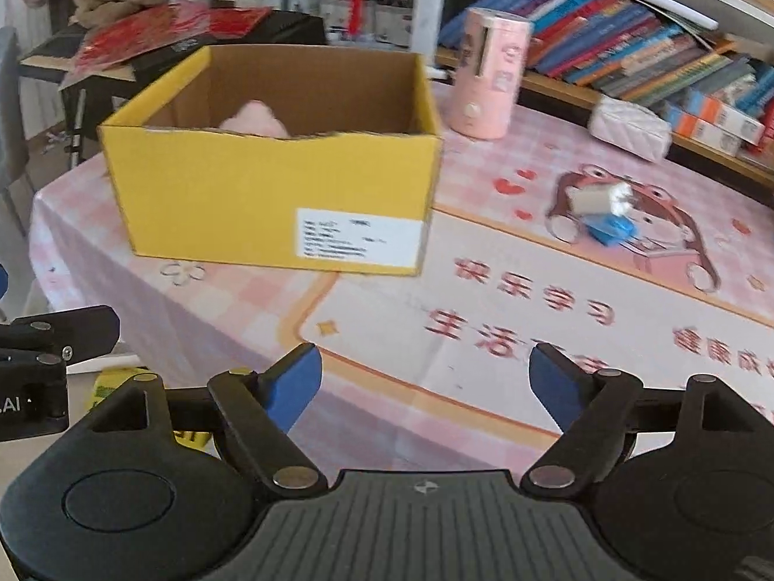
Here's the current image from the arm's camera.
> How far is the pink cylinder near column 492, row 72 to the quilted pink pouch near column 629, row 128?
9.2 inches
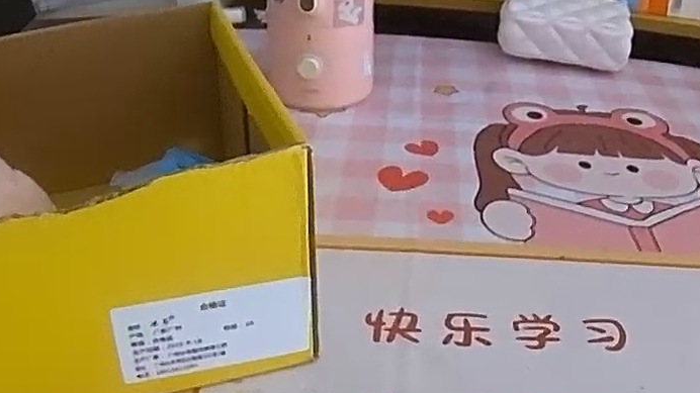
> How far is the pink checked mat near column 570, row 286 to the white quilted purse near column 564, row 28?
12.9 inches
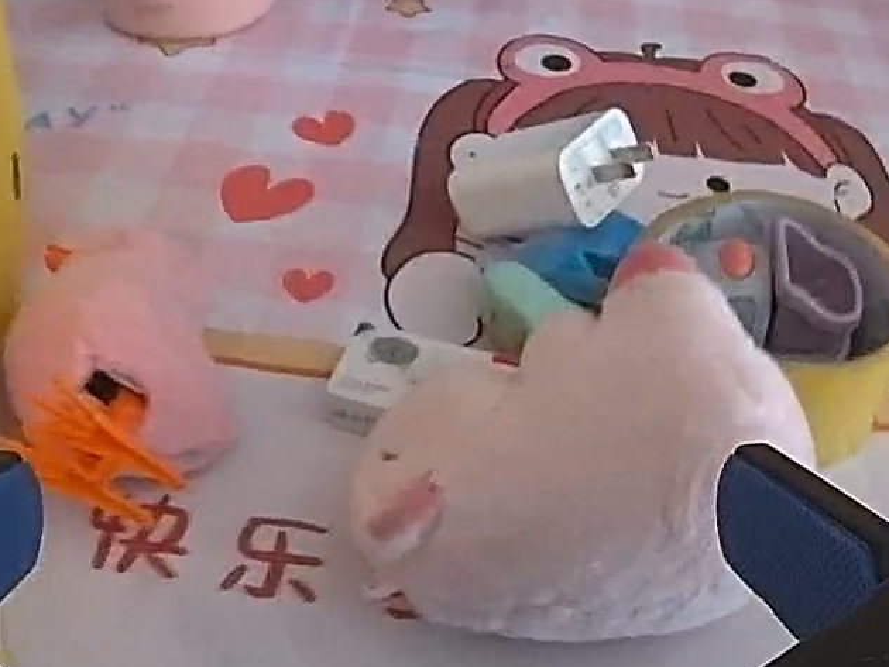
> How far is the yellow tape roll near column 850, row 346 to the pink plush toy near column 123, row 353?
8.1 inches
